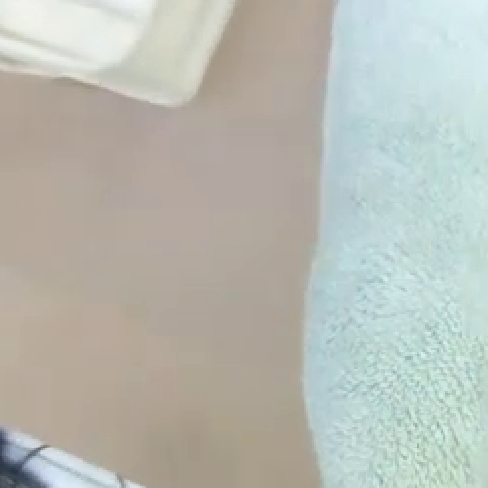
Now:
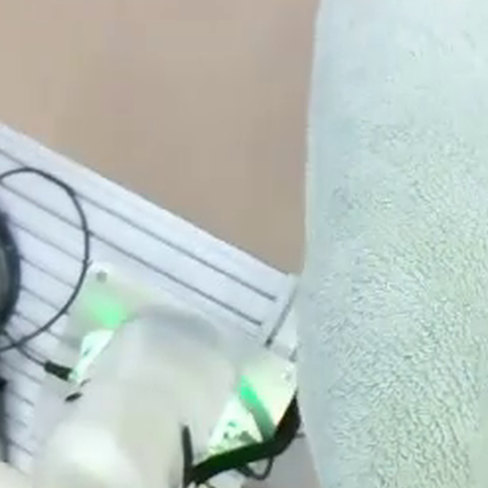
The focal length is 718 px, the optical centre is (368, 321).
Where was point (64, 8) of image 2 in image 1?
[85, 340]
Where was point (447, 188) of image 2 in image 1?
moved
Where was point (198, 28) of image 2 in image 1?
[219, 359]
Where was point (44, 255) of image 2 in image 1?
out of view
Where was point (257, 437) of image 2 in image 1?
out of view
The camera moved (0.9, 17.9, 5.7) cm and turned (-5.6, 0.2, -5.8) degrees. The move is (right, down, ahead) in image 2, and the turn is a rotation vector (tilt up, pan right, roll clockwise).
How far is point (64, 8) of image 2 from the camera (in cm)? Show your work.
Match in image 1: (85, 340)
Lens distortion: too large to triangulate
Depth by eye ≈ 48.0 cm
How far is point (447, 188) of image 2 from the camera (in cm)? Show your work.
Match in image 1: it moved, so can't triangulate
Depth by eye ≈ 12.9 cm
